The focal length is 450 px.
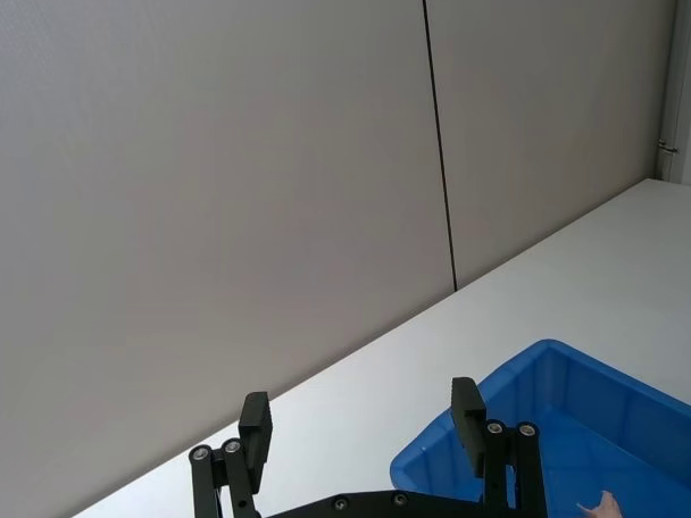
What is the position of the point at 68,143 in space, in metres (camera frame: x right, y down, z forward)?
(-0.189, -0.079, 0.302)

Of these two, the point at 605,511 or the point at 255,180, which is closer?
the point at 605,511

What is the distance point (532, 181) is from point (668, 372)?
0.891ft

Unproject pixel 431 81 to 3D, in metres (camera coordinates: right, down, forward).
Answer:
(0.086, -0.178, 0.444)

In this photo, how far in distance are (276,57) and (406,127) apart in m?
0.149

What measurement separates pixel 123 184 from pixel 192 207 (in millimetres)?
54

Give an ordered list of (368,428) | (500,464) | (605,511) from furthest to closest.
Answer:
(368,428) → (605,511) → (500,464)

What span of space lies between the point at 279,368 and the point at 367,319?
11.0cm

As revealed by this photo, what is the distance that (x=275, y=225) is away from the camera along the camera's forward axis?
0.404 meters

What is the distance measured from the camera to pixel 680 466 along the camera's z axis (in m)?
0.297

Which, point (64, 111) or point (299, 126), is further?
point (299, 126)

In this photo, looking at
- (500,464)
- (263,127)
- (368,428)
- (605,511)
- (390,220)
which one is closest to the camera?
(500,464)

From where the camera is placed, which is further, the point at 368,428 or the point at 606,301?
the point at 606,301

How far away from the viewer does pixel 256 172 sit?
379mm

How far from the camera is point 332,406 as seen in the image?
42.8cm

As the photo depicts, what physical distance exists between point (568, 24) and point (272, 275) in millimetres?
454

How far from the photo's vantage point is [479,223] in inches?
21.39

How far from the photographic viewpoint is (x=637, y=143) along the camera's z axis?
666 mm

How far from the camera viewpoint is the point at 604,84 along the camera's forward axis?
1.915 feet

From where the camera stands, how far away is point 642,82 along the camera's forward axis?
62.3 centimetres

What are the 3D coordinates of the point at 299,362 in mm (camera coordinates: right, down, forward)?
(-48, 107, 465)

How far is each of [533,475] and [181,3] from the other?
349 mm

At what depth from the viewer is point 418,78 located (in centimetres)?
43.6
